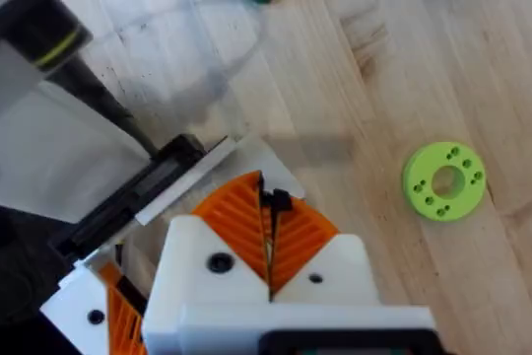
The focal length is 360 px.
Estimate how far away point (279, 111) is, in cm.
40.0
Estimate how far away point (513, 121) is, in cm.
41.1
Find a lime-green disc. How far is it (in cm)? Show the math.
Position in the image: (446, 206)
Endpoints: (403, 181), (485, 181)
Apparent span = 485 - 403 = 82 px
Physical span ≈ 9.0 cm
Distance from the camera = focal length * physical span / apparent span = 360 * 9.0 / 82 = 39.5 cm
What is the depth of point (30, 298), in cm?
122.6
